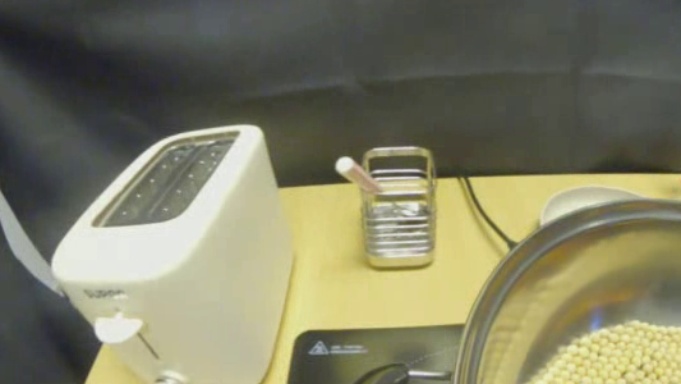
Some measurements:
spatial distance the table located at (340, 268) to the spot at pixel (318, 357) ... 17.5 cm.
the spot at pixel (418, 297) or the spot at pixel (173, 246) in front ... The spot at pixel (173, 246).
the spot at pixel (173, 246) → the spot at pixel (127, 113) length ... 39.5 cm.
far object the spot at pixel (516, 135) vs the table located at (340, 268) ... The spot at pixel (516, 135).
